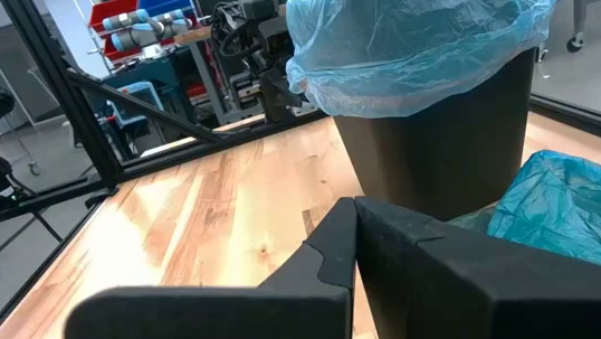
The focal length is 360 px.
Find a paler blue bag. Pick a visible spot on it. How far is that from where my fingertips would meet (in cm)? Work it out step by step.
Where the fingertips would meet: at (353, 210), depth ≈ 10.9 cm
Paler blue bag: at (408, 29), depth ≈ 25.5 cm
Forward = object depth - fingertip depth = 25.5 - 10.9 = 14.6 cm
Right of the fingertips ≈ 5.3 cm
Down from the fingertips ≈ -10.3 cm
Straight-line distance = √(forward² + right² + down²) = √(14.6² + 5.3² + (-10.3)²) = 18.6 cm
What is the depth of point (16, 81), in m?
4.210
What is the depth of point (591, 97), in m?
2.120
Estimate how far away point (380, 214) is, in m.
0.087
